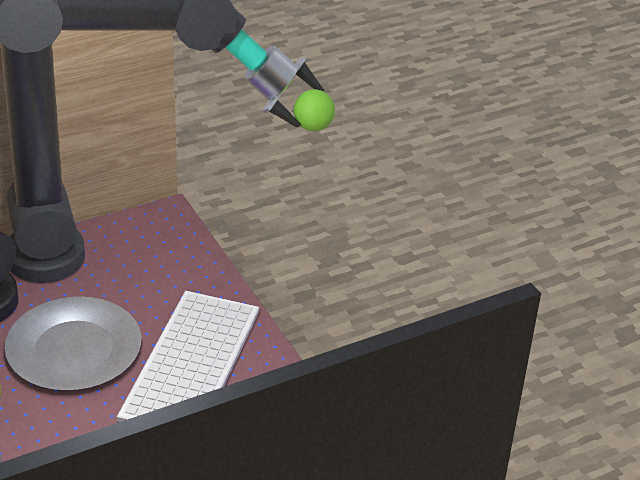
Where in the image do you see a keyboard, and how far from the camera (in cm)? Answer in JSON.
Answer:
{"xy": [191, 353], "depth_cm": 216.6}

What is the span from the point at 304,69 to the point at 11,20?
530mm

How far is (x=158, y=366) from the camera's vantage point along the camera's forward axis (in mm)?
2140

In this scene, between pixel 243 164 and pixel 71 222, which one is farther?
pixel 243 164

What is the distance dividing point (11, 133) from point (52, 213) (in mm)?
151

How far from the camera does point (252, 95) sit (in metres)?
4.451

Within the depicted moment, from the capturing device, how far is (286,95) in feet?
14.632

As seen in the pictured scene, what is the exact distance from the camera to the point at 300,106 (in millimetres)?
2295

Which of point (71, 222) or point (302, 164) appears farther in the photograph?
point (302, 164)

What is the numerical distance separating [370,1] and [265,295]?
5.399ft

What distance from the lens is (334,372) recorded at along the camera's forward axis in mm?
1410

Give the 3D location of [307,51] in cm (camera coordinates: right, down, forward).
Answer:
(-4.3, -64.3, 467.4)

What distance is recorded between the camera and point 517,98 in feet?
14.776

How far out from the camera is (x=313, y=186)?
4.088 metres

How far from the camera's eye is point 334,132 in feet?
14.138

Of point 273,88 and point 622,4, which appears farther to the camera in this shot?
point 622,4

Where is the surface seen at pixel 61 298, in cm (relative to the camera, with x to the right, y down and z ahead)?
(-42.6, 9.6, 225.4)

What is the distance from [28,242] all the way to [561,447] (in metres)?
1.591
